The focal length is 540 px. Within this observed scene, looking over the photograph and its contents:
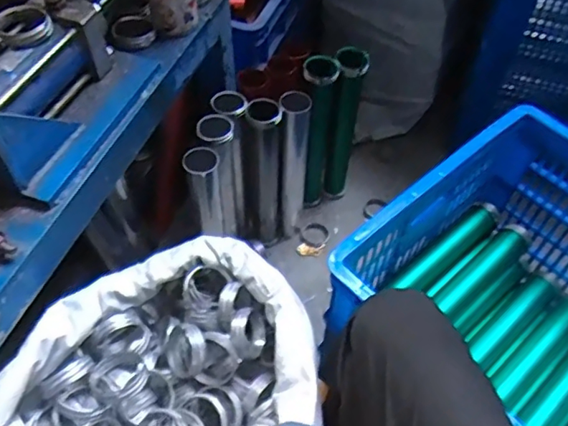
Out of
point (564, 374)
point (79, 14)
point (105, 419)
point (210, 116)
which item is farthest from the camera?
point (564, 374)

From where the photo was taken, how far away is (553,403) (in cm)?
96.1

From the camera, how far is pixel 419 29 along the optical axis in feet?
3.673

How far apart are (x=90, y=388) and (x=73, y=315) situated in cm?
7.9

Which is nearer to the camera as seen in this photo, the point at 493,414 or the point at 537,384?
the point at 493,414

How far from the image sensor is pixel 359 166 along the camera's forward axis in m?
1.211

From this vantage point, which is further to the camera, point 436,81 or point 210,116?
point 436,81

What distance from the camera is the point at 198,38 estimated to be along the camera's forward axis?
2.519 ft

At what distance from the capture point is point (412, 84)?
1217 mm

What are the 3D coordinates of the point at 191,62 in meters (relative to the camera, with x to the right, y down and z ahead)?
(-0.132, -0.215, 0.765)

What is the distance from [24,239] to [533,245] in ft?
2.653

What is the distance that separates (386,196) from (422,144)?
0.168 metres

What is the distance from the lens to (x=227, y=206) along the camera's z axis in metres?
0.975

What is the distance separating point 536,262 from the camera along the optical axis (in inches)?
37.35

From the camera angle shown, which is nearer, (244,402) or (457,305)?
(244,402)

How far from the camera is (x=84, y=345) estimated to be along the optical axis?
591mm

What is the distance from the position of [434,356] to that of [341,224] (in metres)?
0.689

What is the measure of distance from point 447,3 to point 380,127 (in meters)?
0.333

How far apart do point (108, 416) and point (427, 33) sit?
948 millimetres

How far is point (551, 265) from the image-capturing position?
3.041 ft

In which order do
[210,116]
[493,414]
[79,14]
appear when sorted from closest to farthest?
[493,414], [79,14], [210,116]

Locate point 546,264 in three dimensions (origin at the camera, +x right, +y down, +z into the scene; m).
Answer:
(0.457, 0.091, 0.936)

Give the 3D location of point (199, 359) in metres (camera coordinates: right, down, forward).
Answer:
(-0.090, 0.155, 0.569)
